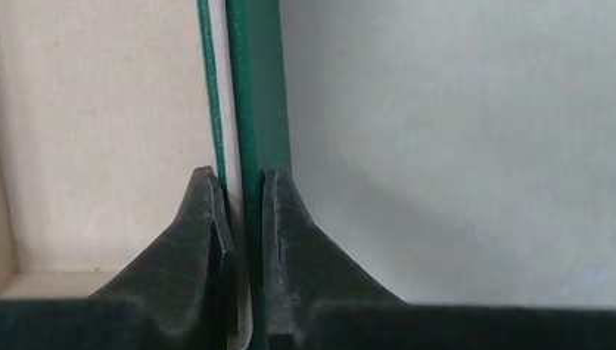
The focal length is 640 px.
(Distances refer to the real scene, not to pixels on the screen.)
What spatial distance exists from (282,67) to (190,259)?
0.094 meters

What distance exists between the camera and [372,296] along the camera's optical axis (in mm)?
83

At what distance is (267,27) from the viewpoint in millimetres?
147

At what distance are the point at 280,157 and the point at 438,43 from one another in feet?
0.181

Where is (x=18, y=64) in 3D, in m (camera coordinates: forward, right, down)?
(0.147, -0.070, -0.026)

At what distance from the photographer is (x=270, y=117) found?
15.3cm

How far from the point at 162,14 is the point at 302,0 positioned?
4.9 centimetres

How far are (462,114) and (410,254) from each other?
4.5 centimetres

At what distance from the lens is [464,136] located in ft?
0.611

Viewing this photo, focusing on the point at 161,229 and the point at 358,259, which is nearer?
the point at 161,229

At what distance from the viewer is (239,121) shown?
0.430 ft

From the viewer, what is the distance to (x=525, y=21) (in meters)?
0.175

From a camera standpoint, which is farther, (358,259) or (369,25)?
(358,259)

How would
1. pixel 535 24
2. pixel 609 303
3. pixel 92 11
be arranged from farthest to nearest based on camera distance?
pixel 609 303 → pixel 535 24 → pixel 92 11

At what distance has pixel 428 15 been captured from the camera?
17.7cm

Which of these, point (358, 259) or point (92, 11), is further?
point (358, 259)

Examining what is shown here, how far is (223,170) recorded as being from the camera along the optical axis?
13.2cm

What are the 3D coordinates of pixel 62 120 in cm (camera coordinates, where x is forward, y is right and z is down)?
(15.1, -6.0, -1.3)

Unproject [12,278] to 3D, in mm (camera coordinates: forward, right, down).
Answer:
(160, -75, 26)

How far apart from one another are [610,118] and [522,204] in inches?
1.31

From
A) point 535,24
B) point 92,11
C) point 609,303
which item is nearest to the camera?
point 92,11

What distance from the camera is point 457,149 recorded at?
0.615 feet

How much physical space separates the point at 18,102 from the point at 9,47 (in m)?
0.013
